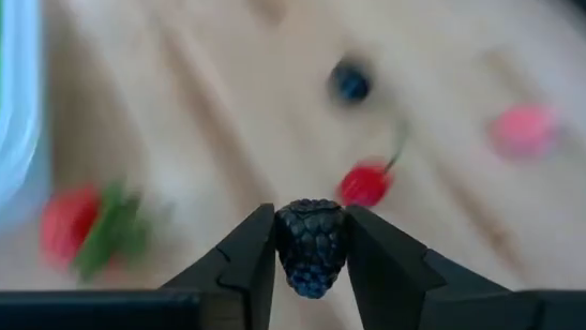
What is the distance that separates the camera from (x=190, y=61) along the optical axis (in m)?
0.19

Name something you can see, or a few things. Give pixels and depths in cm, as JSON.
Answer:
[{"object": "strawberry", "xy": [84, 226], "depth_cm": 12.2}, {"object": "dark blackberry", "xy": [312, 246], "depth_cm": 9.5}]

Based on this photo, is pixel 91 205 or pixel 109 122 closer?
pixel 91 205

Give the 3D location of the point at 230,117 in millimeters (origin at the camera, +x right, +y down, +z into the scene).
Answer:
(-33, -25, 183)

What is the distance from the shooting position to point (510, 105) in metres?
0.25

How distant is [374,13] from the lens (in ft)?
0.83

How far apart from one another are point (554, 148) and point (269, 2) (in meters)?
0.22

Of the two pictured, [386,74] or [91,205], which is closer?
[91,205]

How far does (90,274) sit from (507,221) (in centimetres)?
21.6

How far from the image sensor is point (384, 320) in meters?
0.07

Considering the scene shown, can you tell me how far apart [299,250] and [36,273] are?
109 mm

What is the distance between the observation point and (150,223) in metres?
0.15

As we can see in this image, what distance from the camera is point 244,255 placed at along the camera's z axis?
0.230 ft

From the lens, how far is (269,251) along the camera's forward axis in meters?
0.08

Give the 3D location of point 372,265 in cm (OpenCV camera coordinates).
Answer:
(1.8, 2.3, 8.1)

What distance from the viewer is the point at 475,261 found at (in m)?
0.19

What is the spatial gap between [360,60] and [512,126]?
103mm

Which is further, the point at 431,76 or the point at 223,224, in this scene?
the point at 431,76
